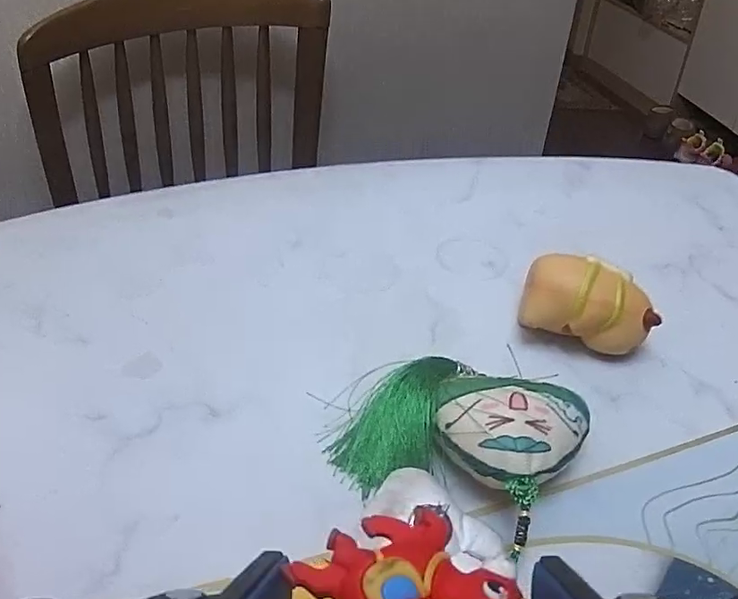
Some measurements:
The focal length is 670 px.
Straight-line distance, point (389, 499) to point (570, 292)?
(A) 14.4 cm
(B) 23.4 cm
A
Straight-line distance, point (9, 34) to point (447, 580)?
(A) 48.3 cm
(B) 23.9 cm
(C) 97.6 cm
(D) 197.4 cm
C
Straight-line distance, point (482, 332) to point (430, 265)?
(A) 5.9 cm
(B) 1.4 cm
(C) 0.7 cm
(D) 2.8 cm
A
Depth estimate for point (430, 265), please.
(A) 71.0 cm
(B) 38.2 cm
B
